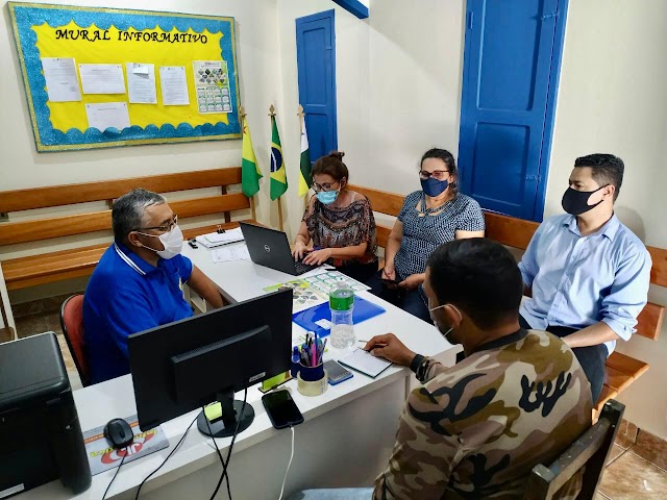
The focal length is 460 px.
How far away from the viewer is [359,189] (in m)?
3.55

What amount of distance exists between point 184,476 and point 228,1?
3.97 meters

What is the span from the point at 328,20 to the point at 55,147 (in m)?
2.31

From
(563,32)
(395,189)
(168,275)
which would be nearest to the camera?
(168,275)

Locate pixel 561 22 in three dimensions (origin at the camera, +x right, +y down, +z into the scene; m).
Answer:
(1.02, -1.02, 2.09)

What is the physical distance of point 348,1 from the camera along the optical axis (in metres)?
3.08

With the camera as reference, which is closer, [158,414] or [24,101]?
[158,414]

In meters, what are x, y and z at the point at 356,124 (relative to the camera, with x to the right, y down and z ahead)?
(0.18, -0.96, 3.53)

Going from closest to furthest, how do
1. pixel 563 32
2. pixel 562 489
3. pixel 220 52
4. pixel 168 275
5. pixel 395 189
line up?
pixel 562 489 → pixel 168 275 → pixel 563 32 → pixel 395 189 → pixel 220 52

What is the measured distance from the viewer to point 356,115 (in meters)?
3.51

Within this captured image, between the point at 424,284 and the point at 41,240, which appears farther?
the point at 41,240

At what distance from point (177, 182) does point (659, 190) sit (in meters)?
3.46

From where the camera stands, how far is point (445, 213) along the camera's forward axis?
7.98ft

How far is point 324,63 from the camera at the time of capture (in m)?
3.75

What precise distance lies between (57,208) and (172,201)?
0.88 metres

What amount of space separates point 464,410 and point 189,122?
378 centimetres

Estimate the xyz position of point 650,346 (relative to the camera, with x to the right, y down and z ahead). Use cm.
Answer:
(139, 42, 204)

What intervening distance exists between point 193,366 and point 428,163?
171 cm

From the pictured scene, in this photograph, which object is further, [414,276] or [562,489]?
[414,276]

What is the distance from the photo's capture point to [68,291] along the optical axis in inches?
151

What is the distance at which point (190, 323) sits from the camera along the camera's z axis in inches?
41.8

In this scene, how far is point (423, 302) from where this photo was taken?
7.72 ft

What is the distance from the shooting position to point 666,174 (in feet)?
6.12
